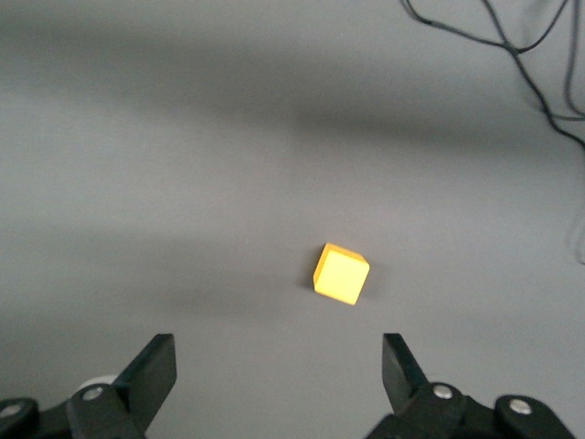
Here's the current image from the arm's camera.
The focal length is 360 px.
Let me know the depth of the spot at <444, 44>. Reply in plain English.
The spot at <444, 44> lies at roughly 42.1cm from the camera.
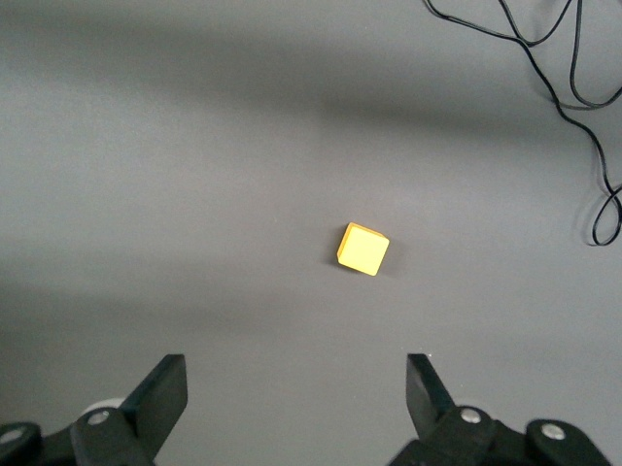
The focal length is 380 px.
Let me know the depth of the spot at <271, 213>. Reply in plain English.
The spot at <271, 213> lies at roughly 51.3cm from the camera.
